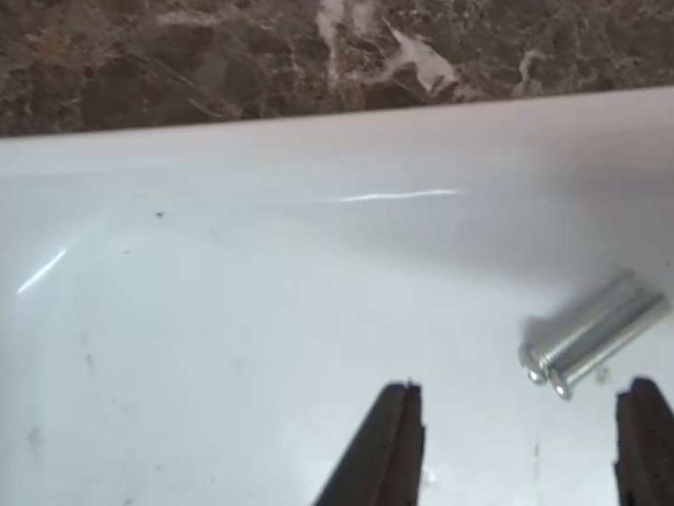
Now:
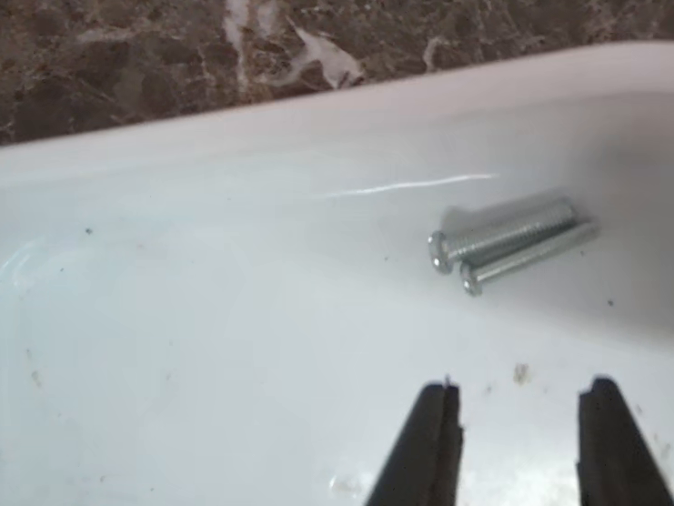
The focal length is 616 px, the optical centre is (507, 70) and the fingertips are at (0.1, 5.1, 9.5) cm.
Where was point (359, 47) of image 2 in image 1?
[455, 53]
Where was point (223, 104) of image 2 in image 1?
[311, 98]
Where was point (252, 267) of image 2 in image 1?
[331, 260]
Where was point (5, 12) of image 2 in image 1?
out of view
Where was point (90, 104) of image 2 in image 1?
[167, 86]
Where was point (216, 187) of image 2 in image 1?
[301, 179]
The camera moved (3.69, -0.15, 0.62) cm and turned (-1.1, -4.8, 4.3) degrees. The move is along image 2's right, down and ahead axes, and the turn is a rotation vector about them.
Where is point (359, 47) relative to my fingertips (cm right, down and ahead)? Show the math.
Same point in image 1: (455, 53)
Lens distortion: small
Corrected for the turn = (455, 53) rotated by (1.1, 4.8, -4.3) degrees = (505, 43)
Shift in x = 505 - 359 = 146 px
Pixels from centre = 505 - 507 = -2 px
Depth = (focal length · move right - pixels from centre · move ahead) / shift = (616 · 3.69 - (-2) · 0.62) / 146 = (2273.04 - (-1.24)) / 146 = 2274.28 / 146 = 15.6 cm
Right of the camera = (x - centre x) · depth / focal length = (359 - 507) · 15.6 / 616 = -3.7 cm
Down from the camera = (y - centre y) · depth / focal length = (47 - 70) · 15.6 / 616 = -0.6 cm
Offset = (right, down, depth) - fingertips = (-3.7, -0.6, 15.6) - (0.1, 5.1, 9.5) = (-3.8, -5.7, 6.1) cm
Between the fingers? no
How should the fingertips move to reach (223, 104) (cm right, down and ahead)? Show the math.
Same point in image 1: (311, 98)
Lens distortion: small
Corrected for the turn = (311, 98) rotated by (1.1, 4.8, -4.3) degrees = (369, 98)
Shift in x = 369 - 223 = 146 px
Pixels from centre = 369 - 507 = -138 px
Depth = (focal length · move right - pixels from centre · move ahead) / shift = (616 · 3.69 - (-138) · 0.62) / 146 = (2273.04 - (-85.56)) / 146 = 2358.6 / 146 = 16.2 cm
Right of the camera = (x - centre x) · depth / focal length = (223 - 507) · 16.2 / 616 = -7.5 cm
Down from the camera = (y - centre y) · depth / focal length = (104 - 70) · 16.2 / 616 = 0.9 cm
Offset = (right, down, depth) - fingertips = (-7.5, 0.9, 16.2) - (0.1, 5.1, 9.5) = (-7.6, -4.2, 6.7) cm
Between the fingers? no
